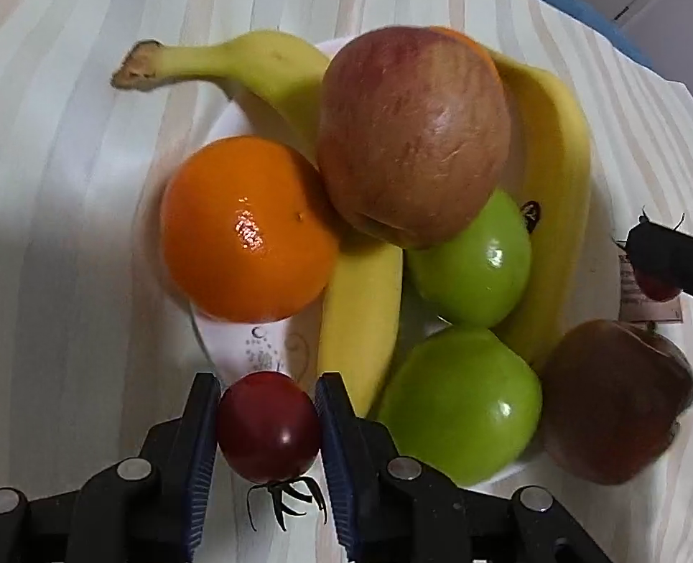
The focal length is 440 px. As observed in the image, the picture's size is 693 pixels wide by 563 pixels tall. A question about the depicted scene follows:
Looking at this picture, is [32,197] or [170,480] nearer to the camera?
[170,480]

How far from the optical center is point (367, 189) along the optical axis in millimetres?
109

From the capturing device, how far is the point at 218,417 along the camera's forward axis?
102 mm

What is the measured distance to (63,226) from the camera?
117mm

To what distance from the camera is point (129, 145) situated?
134 mm

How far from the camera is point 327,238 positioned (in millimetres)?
134

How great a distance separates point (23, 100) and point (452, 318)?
6.68 inches

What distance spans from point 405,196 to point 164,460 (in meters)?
0.081

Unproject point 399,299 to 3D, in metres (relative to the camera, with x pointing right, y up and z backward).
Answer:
(0.019, -0.006, -0.156)

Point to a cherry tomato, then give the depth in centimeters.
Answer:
(268,428), 9.8 centimeters

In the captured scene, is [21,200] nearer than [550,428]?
Yes

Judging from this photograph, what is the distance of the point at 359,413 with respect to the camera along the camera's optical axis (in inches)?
5.54

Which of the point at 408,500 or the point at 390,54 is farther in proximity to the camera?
the point at 390,54

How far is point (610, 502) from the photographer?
0.571 feet

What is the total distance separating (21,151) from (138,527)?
12.1cm

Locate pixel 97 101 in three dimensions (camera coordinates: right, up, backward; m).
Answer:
(-0.086, 0.064, -0.129)

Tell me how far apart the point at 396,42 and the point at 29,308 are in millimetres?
130

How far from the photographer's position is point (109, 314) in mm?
122
